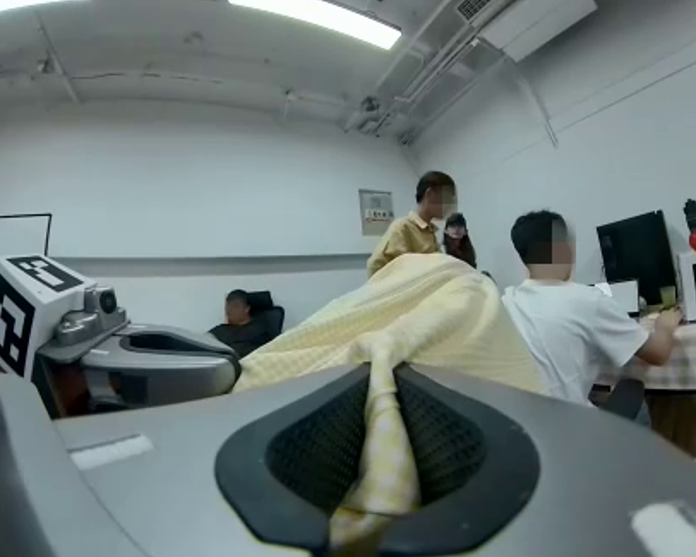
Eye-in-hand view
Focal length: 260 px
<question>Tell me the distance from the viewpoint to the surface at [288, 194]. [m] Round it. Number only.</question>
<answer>2.7</answer>
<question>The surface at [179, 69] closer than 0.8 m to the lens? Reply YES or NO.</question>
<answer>NO</answer>
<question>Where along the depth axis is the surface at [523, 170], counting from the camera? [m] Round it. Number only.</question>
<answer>1.9</answer>
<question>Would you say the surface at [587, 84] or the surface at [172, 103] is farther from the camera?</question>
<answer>surface at [172, 103]</answer>
